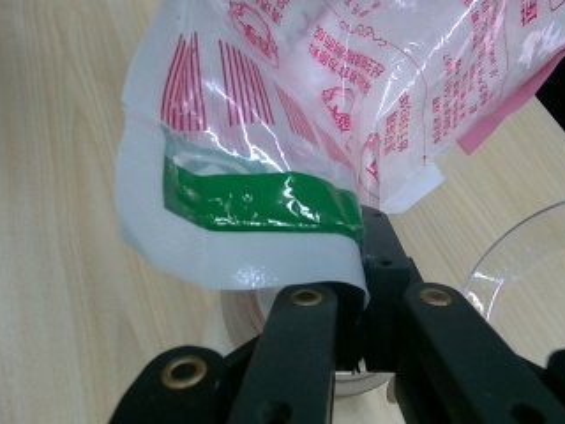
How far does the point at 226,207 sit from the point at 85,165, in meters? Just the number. 0.198
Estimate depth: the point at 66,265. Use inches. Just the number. 8.4
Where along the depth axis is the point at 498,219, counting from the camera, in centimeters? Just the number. 33.6
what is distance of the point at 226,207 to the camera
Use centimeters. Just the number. 8.3
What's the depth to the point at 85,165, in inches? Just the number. 9.7
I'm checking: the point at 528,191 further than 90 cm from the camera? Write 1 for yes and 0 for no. 0
